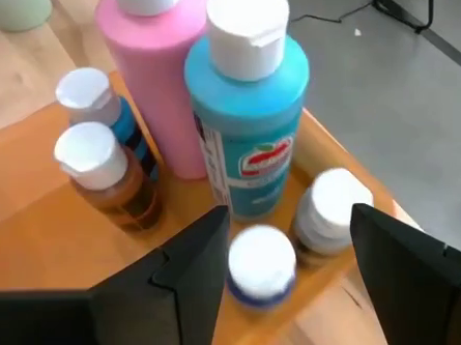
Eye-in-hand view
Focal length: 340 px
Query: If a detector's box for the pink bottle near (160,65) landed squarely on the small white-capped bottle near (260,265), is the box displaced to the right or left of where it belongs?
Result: Right
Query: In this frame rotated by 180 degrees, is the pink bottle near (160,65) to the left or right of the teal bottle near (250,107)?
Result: Right
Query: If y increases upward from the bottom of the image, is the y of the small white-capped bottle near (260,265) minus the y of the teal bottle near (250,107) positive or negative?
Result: Negative
